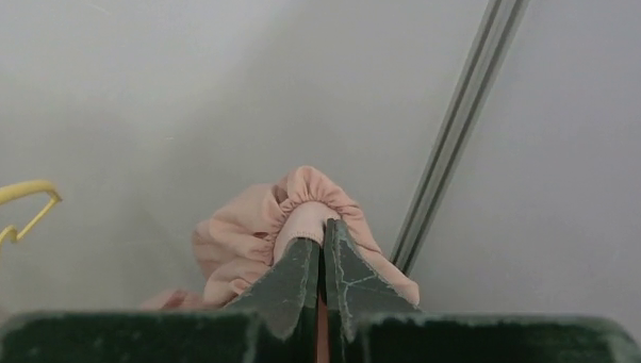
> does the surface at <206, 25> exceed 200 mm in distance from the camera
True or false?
True.
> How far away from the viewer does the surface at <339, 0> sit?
Approximately 459 mm.
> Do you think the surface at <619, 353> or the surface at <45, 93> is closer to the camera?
The surface at <619, 353>.
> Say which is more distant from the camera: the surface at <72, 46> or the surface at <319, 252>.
The surface at <72, 46>.
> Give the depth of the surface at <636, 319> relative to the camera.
Approximately 404 mm.
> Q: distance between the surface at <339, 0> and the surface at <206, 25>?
Approximately 134 mm.
